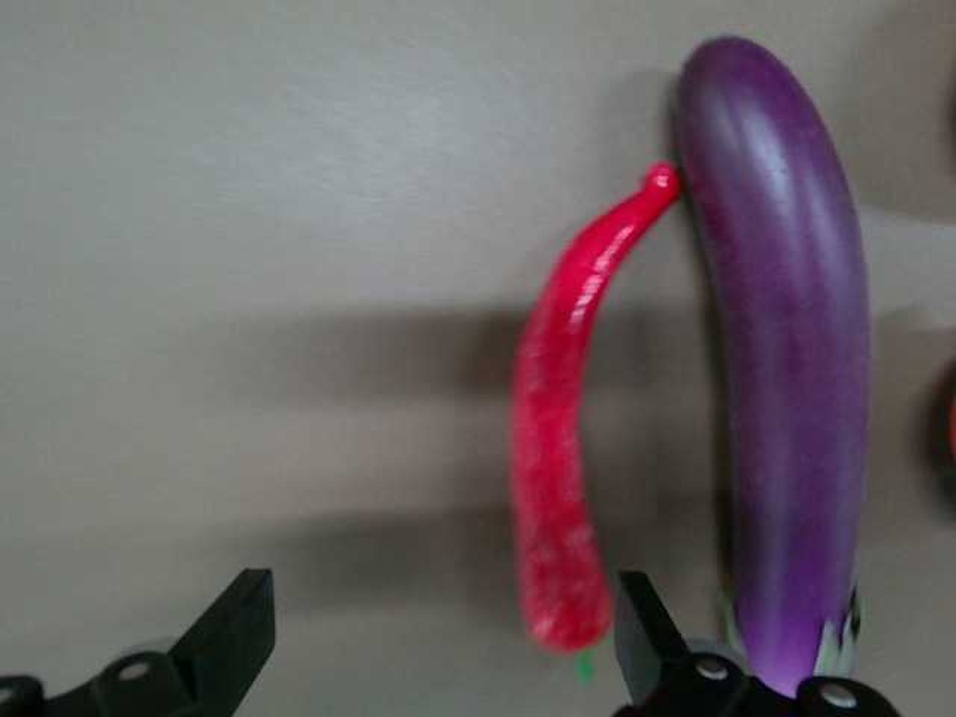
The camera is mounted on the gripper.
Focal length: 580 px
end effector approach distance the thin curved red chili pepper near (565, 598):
29 millimetres
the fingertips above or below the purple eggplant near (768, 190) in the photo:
below
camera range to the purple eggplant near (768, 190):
156 millimetres
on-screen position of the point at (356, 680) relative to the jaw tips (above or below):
below
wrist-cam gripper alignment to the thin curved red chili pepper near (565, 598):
38 millimetres to the right; 19 millimetres down
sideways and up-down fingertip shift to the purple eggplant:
88 millimetres to the right; 110 millimetres up
